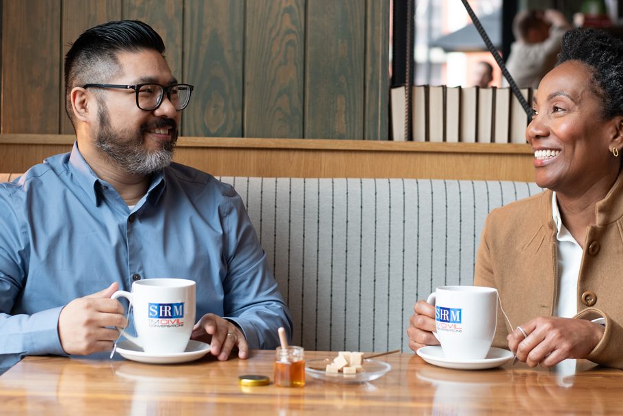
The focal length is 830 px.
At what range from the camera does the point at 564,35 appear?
1.70m

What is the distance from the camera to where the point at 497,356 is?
4.07ft

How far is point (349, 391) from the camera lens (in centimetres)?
107

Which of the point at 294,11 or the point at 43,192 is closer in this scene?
the point at 43,192

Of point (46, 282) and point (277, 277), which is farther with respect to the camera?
point (277, 277)

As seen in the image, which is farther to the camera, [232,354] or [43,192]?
[43,192]

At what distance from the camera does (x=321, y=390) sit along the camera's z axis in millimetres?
1069

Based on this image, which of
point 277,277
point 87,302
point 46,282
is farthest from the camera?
point 277,277

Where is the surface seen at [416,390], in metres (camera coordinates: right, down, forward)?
(0.13, 0.23, 1.08)

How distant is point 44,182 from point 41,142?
54 centimetres

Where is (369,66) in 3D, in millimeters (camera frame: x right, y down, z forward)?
(158, -387, 2254)

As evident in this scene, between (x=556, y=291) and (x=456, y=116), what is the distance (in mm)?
796

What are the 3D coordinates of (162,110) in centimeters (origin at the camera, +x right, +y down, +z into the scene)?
(-29, -19, 163)

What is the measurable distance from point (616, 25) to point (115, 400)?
581 cm

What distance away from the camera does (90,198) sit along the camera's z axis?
1593 millimetres

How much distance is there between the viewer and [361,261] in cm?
198

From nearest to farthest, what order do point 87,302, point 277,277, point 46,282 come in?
point 87,302
point 46,282
point 277,277

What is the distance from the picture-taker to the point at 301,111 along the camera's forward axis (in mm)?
2243

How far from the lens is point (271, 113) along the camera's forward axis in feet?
7.35

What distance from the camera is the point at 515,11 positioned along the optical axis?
6246 millimetres

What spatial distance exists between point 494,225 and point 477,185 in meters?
0.37

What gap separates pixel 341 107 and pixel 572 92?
0.80 m

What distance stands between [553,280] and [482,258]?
17cm
